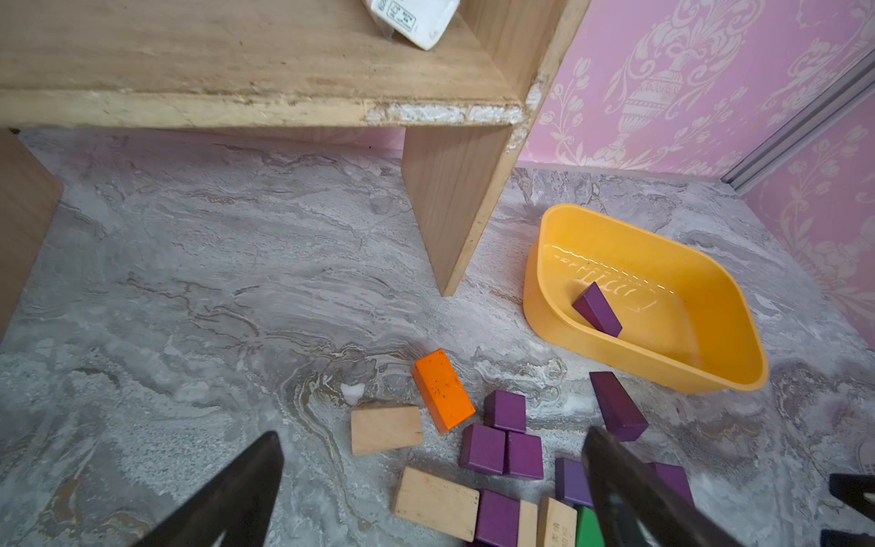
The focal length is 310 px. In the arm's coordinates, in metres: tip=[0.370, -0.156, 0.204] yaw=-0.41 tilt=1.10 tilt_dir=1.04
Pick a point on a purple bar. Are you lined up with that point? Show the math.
Purple bar: pixel (506, 405)
Where the gripper would land if it went straight down: (381, 479)
Error right in the picture ≈ 0.102 m
Error up in the picture ≈ 0.051 m
Picture right, in the arm's axes = (cos(yaw), sin(yaw)) = (cos(-0.41), sin(-0.41)) = (0.917, -0.399)
Picture up, in the arm's axes = (-sin(yaw), cos(yaw)) = (0.399, 0.917)
Move = error right × picture right + error up × picture up = 0.102 × (0.917, -0.399) + 0.051 × (0.399, 0.917) = (0.114, 0.006) m
New position = tip + move = (0.370, -0.156) + (0.114, 0.006) = (0.484, -0.150) m
Length of the move = √(0.114² + 0.006²) = 0.114 m
Lined up (within 0.02 m)? 0.114 ≥ 0.02, so no
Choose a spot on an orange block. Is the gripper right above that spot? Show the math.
Orange block: pixel (448, 401)
Where the gripper would land if it went straight down: (381, 479)
Error right in the picture ≈ 0.050 m
Error up in the picture ≈ 0.051 m
Picture right, in the arm's axes = (cos(yaw), sin(yaw)) = (cos(-0.41), sin(-0.41)) = (0.917, -0.399)
Picture up, in the arm's axes = (-sin(yaw), cos(yaw)) = (0.399, 0.917)
Move = error right × picture right + error up × picture up = 0.050 × (0.917, -0.399) + 0.051 × (0.399, 0.917) = (0.066, 0.027) m
New position = tip + move = (0.370, -0.156) + (0.066, 0.027) = (0.436, -0.129) m
Length of the move = √(0.066² + 0.027²) = 0.071 m
Lined up (within 0.02 m)? 0.071 ≥ 0.02, so no
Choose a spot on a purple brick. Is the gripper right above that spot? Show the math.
Purple brick: pixel (624, 418)
Where the gripper would land if it went straight down: (381, 479)
Error right in the picture ≈ 0.225 m
Error up in the picture ≈ 0.046 m
Picture right, in the arm's axes = (cos(yaw), sin(yaw)) = (cos(-0.41), sin(-0.41)) = (0.917, -0.399)
Picture up, in the arm's axes = (-sin(yaw), cos(yaw)) = (0.399, 0.917)
Move = error right × picture right + error up × picture up = 0.225 × (0.917, -0.399) + 0.046 × (0.399, 0.917) = (0.225, -0.048) m
New position = tip + move = (0.370, -0.156) + (0.225, -0.048) = (0.595, -0.204) m
Length of the move = √(0.225² + (-0.048)²) = 0.230 m
Lined up (within 0.02 m)? 0.230 ≥ 0.02, so no
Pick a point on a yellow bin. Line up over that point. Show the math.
Yellow bin: pixel (688, 343)
Where the gripper would land if it went straight down: (381, 479)
Error right in the picture ≈ 0.363 m
Error up in the picture ≈ 0.134 m
Picture right, in the arm's axes = (cos(yaw), sin(yaw)) = (cos(-0.41), sin(-0.41)) = (0.917, -0.399)
Picture up, in the arm's axes = (-sin(yaw), cos(yaw)) = (0.399, 0.917)
Move = error right × picture right + error up × picture up = 0.363 × (0.917, -0.399) + 0.134 × (0.399, 0.917) = (0.386, -0.022) m
New position = tip + move = (0.370, -0.156) + (0.386, -0.022) = (0.756, -0.178) m
Length of the move = √(0.386² + (-0.022)²) = 0.387 m
Lined up to begin with (within 0.02 m)? 0.387 ≥ 0.02, so no
